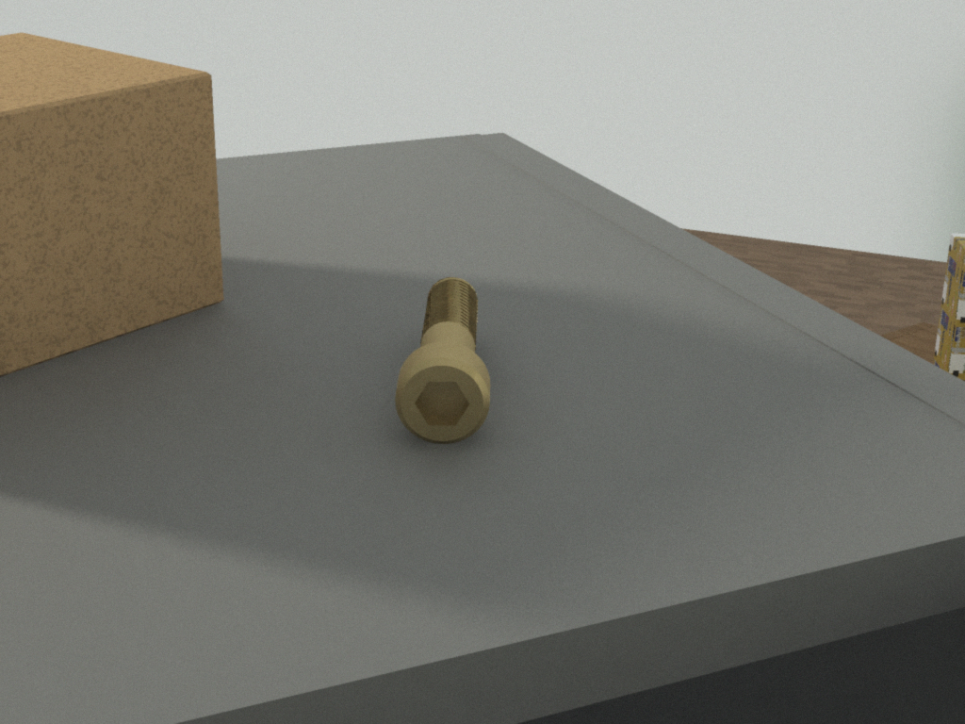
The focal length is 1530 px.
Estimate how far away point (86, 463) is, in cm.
29.3
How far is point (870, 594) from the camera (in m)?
0.266
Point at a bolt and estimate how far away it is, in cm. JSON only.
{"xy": [445, 370], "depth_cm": 29.6}
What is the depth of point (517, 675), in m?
0.240
